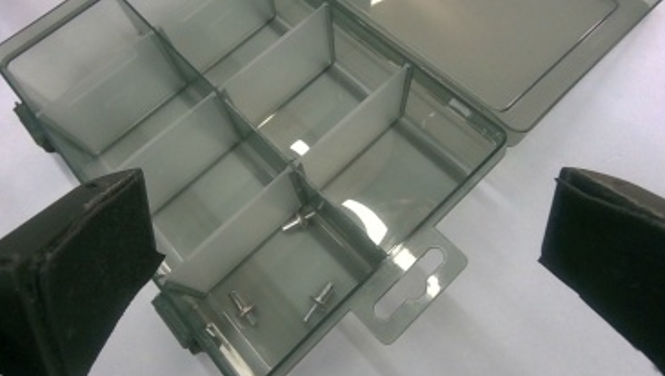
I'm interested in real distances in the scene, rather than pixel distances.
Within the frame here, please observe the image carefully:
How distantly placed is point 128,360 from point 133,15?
0.159 m

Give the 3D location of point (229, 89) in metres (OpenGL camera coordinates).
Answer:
(-0.044, 0.042, -0.166)

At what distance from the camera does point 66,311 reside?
5.7 centimetres

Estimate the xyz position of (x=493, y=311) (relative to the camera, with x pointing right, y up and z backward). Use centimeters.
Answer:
(6.7, -5.1, -16.6)

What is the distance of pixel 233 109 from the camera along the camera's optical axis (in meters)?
0.160

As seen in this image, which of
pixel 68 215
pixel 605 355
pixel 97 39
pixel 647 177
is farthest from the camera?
pixel 97 39

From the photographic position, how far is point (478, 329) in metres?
0.164

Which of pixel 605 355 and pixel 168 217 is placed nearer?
pixel 605 355

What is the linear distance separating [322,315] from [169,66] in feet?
0.465

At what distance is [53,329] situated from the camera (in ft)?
0.178

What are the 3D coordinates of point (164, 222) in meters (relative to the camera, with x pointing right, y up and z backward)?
(-0.081, -0.017, -0.188)

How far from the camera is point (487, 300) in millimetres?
167

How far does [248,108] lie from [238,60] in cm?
4.9

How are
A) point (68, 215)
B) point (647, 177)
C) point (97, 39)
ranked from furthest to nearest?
point (97, 39) → point (647, 177) → point (68, 215)

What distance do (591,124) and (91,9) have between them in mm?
251

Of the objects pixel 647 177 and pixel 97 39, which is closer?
pixel 647 177

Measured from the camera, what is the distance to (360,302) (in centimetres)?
13.5

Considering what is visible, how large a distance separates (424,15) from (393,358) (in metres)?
0.178

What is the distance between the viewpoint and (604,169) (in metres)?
0.183

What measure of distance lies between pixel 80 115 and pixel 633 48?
0.895ft

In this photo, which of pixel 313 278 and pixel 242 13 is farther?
pixel 242 13

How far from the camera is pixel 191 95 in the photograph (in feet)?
0.692

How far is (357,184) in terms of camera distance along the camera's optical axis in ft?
0.617
